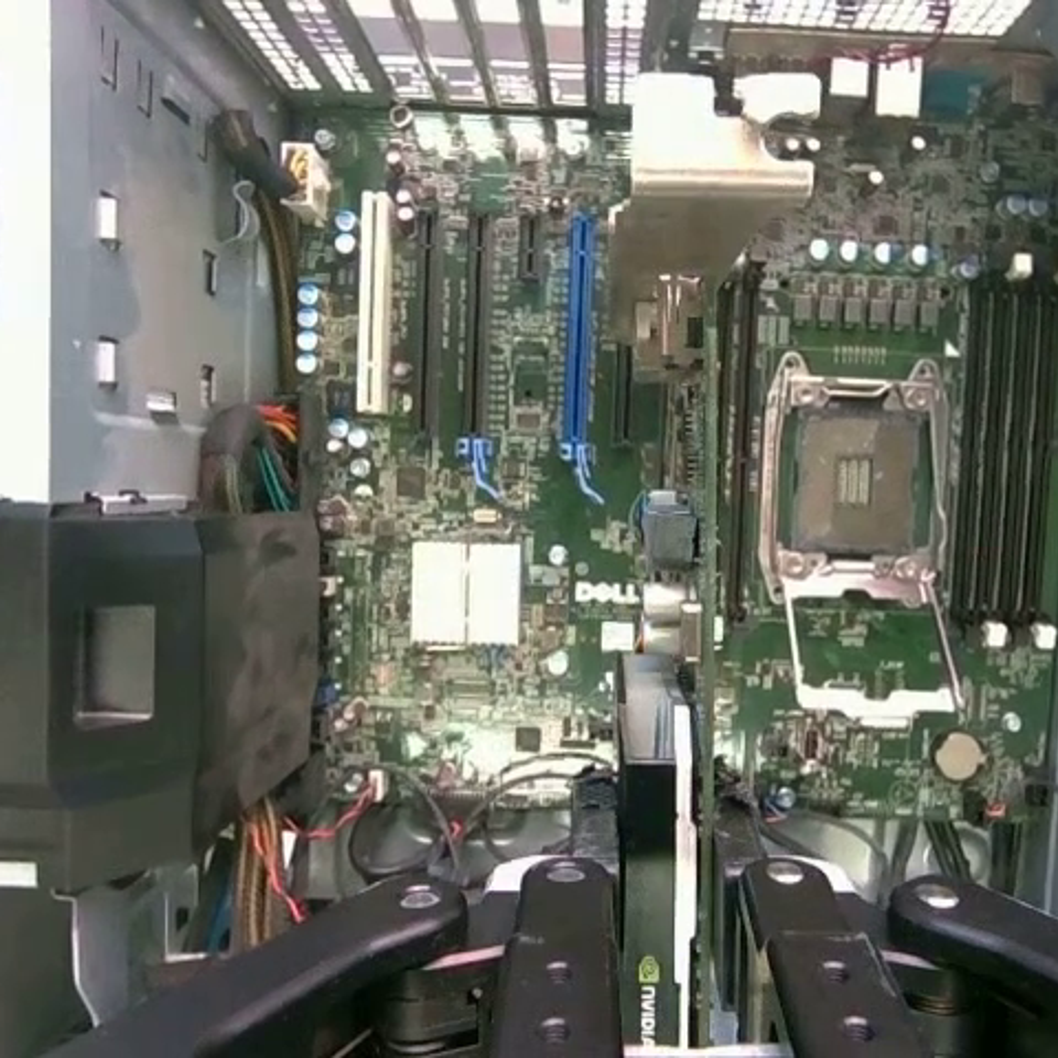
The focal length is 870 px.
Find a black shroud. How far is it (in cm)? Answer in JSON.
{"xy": [113, 664], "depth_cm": 22.9}
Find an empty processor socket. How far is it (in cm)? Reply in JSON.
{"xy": [860, 497], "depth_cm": 35.7}
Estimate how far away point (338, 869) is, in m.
0.354
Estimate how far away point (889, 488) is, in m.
0.357
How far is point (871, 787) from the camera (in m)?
0.368
